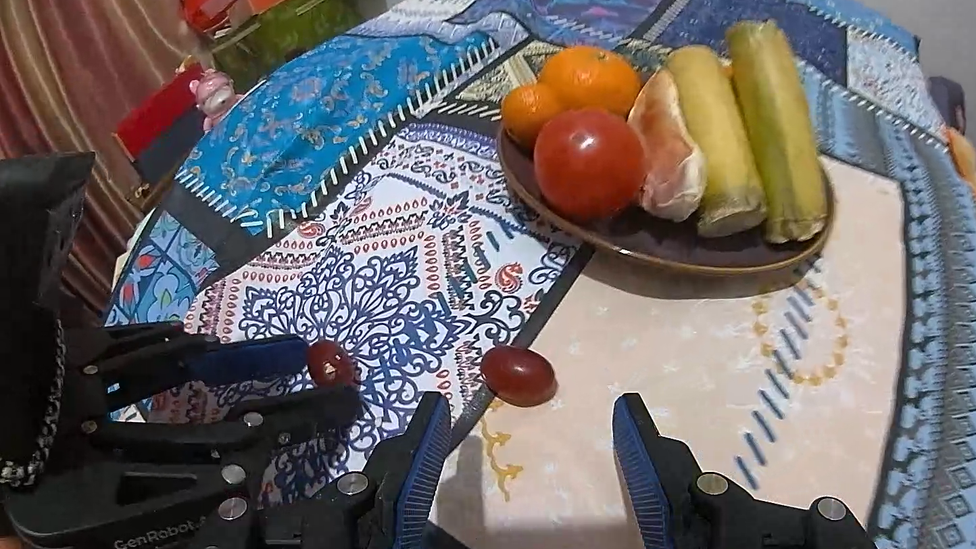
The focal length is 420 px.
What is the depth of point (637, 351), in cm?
16.2
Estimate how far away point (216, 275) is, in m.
0.189
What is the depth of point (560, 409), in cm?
15.3
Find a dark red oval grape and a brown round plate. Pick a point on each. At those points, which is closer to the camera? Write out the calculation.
Dark red oval grape: pixel (520, 375), depth ~ 14.8 cm
Brown round plate: pixel (643, 238), depth ~ 17.9 cm
Compare the depths: 14.8 < 17.9
Closer to the camera: dark red oval grape
